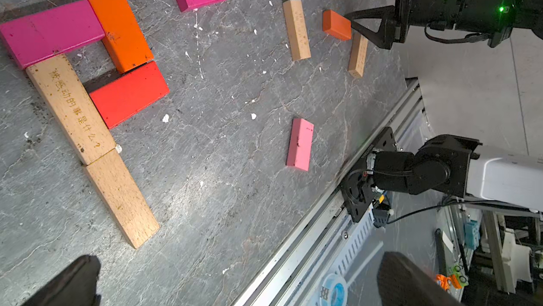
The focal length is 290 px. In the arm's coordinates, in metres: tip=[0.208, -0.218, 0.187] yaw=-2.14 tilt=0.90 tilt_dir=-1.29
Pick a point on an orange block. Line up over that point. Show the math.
Orange block: at (125, 41)
Spot straight below the gripper: (97, 208)
Offset right in the image ≈ 0.007 m
Offset up in the image ≈ 0.124 m
Image right, in the arm's axes = (cos(yaw), sin(yaw)) = (cos(-2.14), sin(-2.14)) = (-0.539, -0.842)
Image up, in the arm's axes = (-sin(yaw), cos(yaw)) = (0.842, -0.539)
Move = offset right * image right + offset up * image up = 0.007 * (-0.539, -0.842) + 0.124 * (0.842, -0.539) = (0.101, -0.073) m
Goal = tip + move = (0.208, -0.218) + (0.101, -0.073) = (0.309, -0.291) m
Length of the move = sqrt(0.101^2 + (-0.073)^2) = 0.125 m
Already lined up (within 0.02 m)? 0.125 >= 0.02, so no
